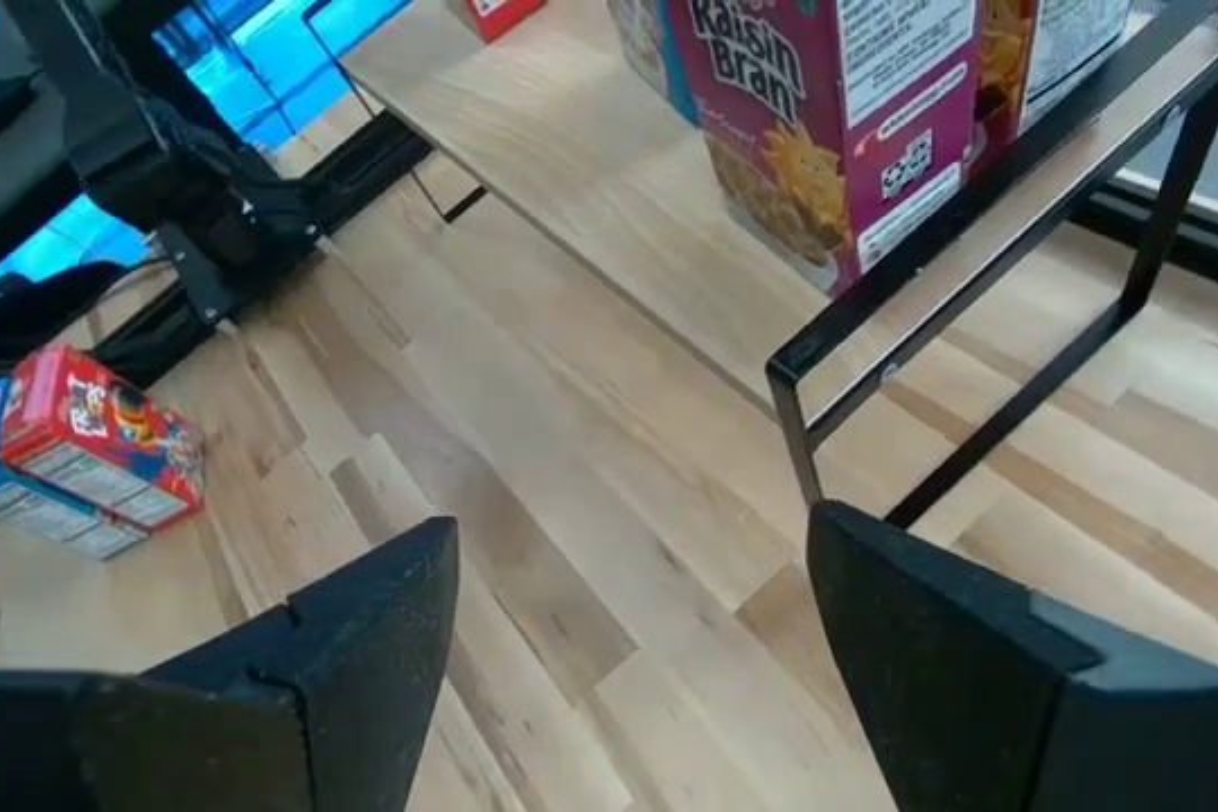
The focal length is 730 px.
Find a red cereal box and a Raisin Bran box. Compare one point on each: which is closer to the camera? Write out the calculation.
Red cereal box: pixel (89, 438), depth ≈ 45.0 cm
Raisin Bran box: pixel (831, 80), depth ≈ 15.9 cm
Comparison: 15.9 < 45.0
Answer: Raisin Bran box
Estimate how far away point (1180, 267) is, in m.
0.349
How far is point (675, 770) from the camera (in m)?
0.321
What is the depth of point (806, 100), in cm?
17.3
